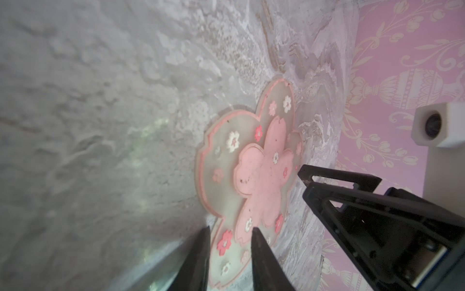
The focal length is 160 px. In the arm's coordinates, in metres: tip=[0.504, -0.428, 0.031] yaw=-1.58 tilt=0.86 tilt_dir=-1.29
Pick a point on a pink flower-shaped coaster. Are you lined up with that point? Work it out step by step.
Pink flower-shaped coaster: at (247, 165)
Where the gripper would land if it went straight down: (216, 227)
Gap right in the image ≈ 0.032 m
Gap up in the image ≈ 0.029 m
Image right, in the arm's axes = (cos(yaw), sin(yaw)) = (cos(-1.58), sin(-1.58)) = (-0.009, -1.000)
Image up, in the arm's axes = (-sin(yaw), cos(yaw)) = (1.000, -0.009)
Move = gap right · image right + gap up · image up = 0.032 · (-0.009, -1.000) + 0.029 · (1.000, -0.009) = (0.029, -0.032) m
Goal = tip + move = (0.504, -0.428) + (0.029, -0.032) = (0.533, -0.460) m
Distance to move = √(0.029² + (-0.032)²) = 0.043 m
Lined up (within 0.02 m)? 0.043 ≥ 0.02, so no
